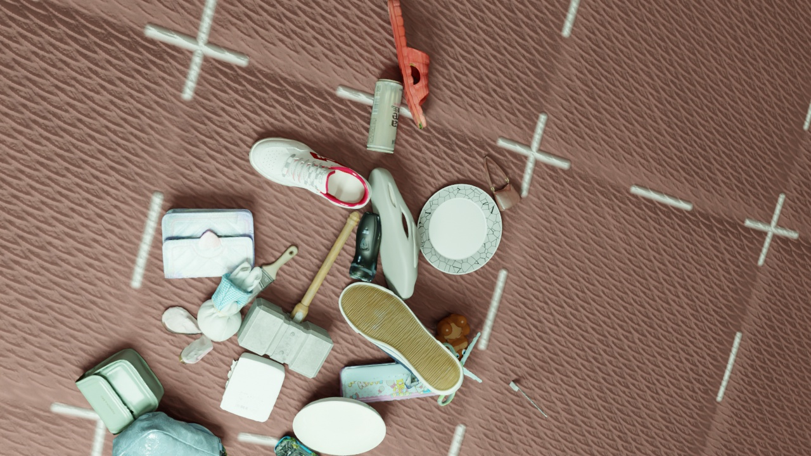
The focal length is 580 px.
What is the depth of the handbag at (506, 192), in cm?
123.0
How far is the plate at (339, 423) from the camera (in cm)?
115.4
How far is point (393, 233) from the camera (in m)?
1.108
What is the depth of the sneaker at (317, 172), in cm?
107.7
